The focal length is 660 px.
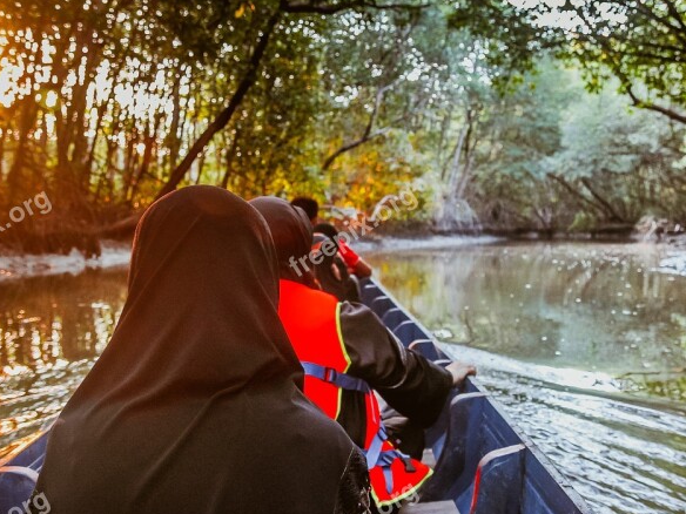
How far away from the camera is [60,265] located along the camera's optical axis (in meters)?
14.6

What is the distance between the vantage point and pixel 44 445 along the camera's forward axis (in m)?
3.09

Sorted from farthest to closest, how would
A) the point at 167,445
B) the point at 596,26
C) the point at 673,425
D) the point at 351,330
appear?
1. the point at 596,26
2. the point at 673,425
3. the point at 351,330
4. the point at 167,445

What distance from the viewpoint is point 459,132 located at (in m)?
32.3

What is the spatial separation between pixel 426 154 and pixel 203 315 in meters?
28.1

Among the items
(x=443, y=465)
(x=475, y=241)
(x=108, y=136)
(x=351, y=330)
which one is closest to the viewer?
(x=351, y=330)

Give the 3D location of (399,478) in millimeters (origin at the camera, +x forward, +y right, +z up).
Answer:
(2633, 229, -886)

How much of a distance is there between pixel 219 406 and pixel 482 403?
2320mm

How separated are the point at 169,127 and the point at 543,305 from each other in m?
9.51

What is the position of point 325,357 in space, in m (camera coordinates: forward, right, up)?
(2.42, -0.06, -0.37)

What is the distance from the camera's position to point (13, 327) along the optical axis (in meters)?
8.63

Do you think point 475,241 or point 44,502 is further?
point 475,241

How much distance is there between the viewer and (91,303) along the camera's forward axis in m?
10.6

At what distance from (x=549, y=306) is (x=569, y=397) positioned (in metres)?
5.49

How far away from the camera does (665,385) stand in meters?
6.18

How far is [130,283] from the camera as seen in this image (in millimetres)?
1425

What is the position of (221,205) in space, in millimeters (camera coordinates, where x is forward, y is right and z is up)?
(1394, -250, 105)

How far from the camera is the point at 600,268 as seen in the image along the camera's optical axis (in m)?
18.3

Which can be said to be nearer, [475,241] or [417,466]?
[417,466]

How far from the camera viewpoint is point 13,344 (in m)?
7.80

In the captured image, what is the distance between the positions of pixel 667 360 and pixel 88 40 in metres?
10.6

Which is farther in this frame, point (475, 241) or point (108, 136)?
point (475, 241)

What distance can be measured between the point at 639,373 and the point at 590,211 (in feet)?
101
